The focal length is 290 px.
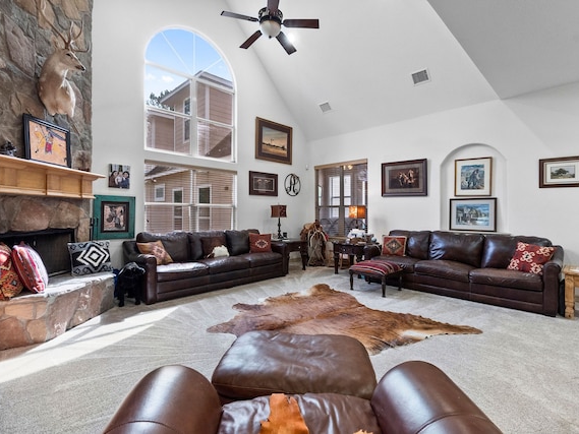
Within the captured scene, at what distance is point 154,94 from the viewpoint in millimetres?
5121

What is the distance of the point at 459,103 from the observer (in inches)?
199

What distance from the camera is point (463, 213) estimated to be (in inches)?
204

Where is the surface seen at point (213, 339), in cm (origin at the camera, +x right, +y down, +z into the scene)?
(-75, 120, 287)

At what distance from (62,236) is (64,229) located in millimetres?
101

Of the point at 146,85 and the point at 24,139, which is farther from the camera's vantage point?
the point at 146,85

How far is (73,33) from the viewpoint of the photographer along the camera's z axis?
3.96 metres

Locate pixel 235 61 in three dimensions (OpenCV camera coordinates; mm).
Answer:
(-1137, -3276, 6193)

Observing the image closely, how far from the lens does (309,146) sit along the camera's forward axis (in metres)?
7.58

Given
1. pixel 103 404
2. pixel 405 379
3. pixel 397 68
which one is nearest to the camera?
pixel 405 379

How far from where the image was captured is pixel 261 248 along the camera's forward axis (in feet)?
18.3

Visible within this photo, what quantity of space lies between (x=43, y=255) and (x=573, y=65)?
710 cm

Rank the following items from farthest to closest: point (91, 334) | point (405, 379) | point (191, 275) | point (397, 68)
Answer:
point (397, 68) → point (191, 275) → point (91, 334) → point (405, 379)

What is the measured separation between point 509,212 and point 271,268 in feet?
13.3

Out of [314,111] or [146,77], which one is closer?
[146,77]

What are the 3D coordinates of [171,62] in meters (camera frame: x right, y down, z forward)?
(-2.13, -2.79, 5.31)

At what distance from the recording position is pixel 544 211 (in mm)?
4389

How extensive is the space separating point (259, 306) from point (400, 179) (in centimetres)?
384

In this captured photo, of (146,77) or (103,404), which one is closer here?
(103,404)

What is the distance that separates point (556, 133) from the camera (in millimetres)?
4248

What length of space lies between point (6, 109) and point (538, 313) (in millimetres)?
6490

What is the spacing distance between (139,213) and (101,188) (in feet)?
2.23

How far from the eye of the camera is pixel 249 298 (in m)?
4.22
